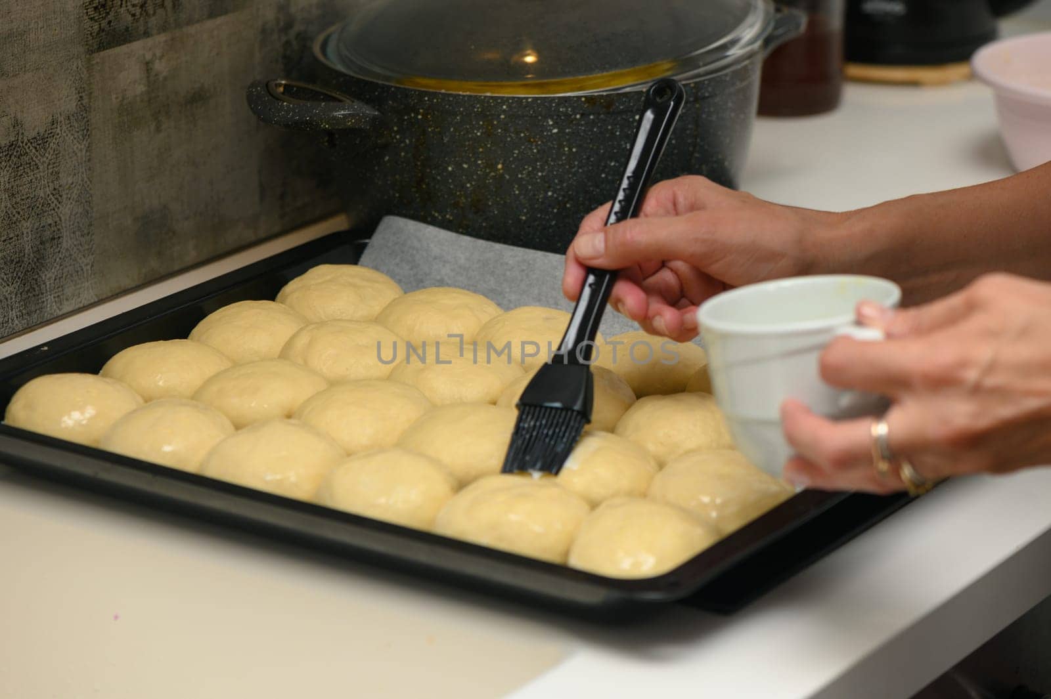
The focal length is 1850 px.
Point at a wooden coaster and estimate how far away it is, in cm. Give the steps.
Position in the image: (909, 73)
Opposite edges: (845, 73), (970, 73)
Size in pixels = 970 − 845 = 125 px
True size ≈ 10.4 cm
Depth = focal length × true size ÷ size in pixels = 1850 × 10.4 ÷ 125 = 153.9 cm
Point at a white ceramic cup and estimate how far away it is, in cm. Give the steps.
Position in the image: (785, 354)
Opposite edges: (730, 432), (846, 274)
Size in pixels = √((846 − 730)² + (432 − 274)²) = 196 px
True size ≈ 8.3 cm
Depth = focal length × true size ÷ size in pixels = 1850 × 8.3 ÷ 196 = 78.3 cm
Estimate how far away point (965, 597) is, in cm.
85.0
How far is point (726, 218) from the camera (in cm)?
94.4
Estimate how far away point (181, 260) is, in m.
1.20
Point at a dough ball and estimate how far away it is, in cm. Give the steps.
Position in the image: (515, 515)
Opposite edges: (439, 512), (582, 520)
Size in pixels = √((582 − 439)² + (520 − 512)²) = 143 px
True size ≈ 6.7 cm
Depth = focal length × true size ÷ size in pixels = 1850 × 6.7 ÷ 143 = 86.7 cm
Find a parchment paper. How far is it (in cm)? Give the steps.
Position in the image: (472, 266)
Opposite edges: (371, 239), (636, 323)
Size in pixels = √((636 − 371)² + (323 − 239)²) = 278 px
True size ≈ 17.3 cm
Depth = focal length × true size ÷ size in pixels = 1850 × 17.3 ÷ 278 = 115.1 cm
